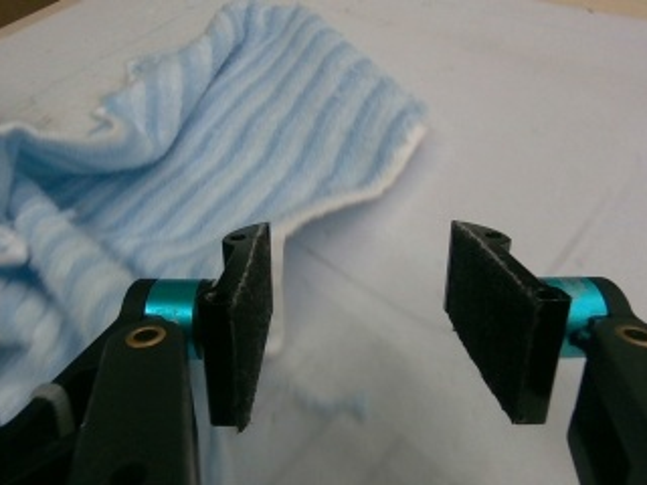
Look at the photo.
What depth does the camera see the spot at x=340, y=403 at (cm)? Round it. 14
Depth-wise, how much farther is the towel at x=221, y=152 than the spot at x=235, y=447 (cm)? Round it. 9
Which one is less deep in the scene, the spot at x=500, y=358 or the spot at x=239, y=47? spot at x=500, y=358
Identify the one closer to the camera: the spot at x=154, y=126 or the spot at x=593, y=344. spot at x=593, y=344
Please give distance of the spot at x=239, y=47 from the towel at x=221, y=152. Answer in cm. Round it. 9
What's the depth to the spot at x=563, y=465 (cm)? Round it. 12
